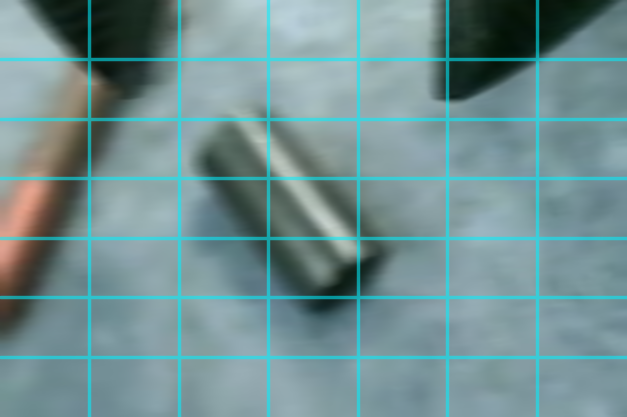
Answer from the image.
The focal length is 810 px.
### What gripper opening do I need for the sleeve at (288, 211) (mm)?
17mm wide.

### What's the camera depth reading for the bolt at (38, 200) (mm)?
That's 140mm.

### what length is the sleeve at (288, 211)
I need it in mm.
Around 38mm, longest side.

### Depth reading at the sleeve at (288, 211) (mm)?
I'd say 134mm.

